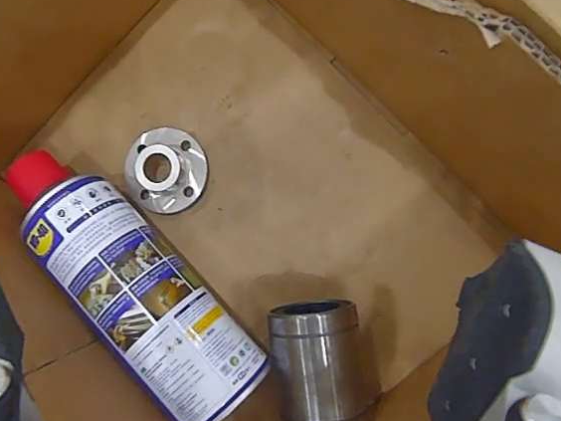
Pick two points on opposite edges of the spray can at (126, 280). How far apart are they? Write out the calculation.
True size ≈ 19.6 cm
Edges: (20, 157), (235, 407)
Size in pixels = √((235 − 20)² + (407 − 157)²) = 330 px
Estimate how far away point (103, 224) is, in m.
0.266
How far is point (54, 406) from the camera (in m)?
0.211
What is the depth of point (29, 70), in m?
0.262
